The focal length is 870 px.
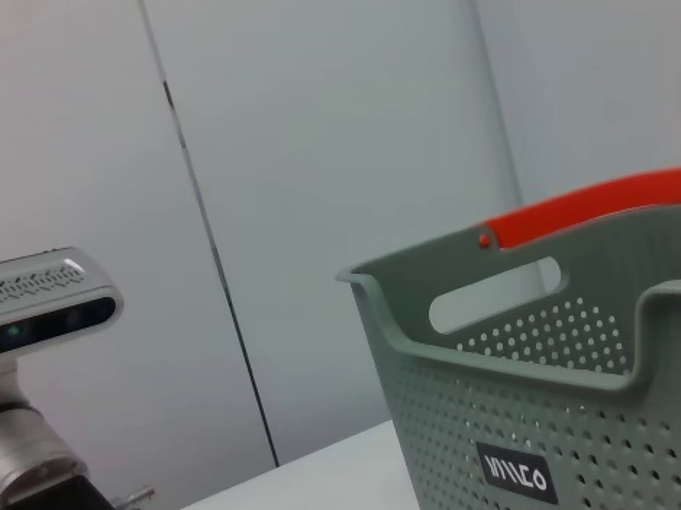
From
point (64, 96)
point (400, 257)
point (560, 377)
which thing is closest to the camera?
point (560, 377)

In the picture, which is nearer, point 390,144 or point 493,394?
point 493,394

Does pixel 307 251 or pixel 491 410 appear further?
pixel 307 251

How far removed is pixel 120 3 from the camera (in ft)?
2.745

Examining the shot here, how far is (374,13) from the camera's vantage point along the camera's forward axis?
893 millimetres

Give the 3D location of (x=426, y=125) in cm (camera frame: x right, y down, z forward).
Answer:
(9.0, -13.6, 91.6)

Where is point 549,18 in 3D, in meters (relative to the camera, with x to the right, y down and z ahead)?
(0.190, -0.215, 0.793)

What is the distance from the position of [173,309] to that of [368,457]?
25.6cm

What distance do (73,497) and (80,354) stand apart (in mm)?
425

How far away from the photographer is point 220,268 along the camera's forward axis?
88.2 centimetres

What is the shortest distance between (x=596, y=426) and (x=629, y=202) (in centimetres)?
32.9

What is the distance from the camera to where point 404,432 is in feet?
1.608

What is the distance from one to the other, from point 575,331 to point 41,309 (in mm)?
357

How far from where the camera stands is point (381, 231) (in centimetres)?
91.5

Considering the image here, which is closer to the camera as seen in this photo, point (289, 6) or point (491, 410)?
point (491, 410)

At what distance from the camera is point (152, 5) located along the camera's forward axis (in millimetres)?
843

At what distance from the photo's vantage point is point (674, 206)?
592 mm

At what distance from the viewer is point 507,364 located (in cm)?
36.5

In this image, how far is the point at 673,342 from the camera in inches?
10.89

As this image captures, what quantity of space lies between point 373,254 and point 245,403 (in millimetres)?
201

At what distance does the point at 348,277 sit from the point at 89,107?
1.458 ft

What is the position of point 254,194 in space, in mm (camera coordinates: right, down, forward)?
(-86, -60, 881)

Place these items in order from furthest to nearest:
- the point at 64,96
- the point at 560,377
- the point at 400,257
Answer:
the point at 64,96
the point at 400,257
the point at 560,377
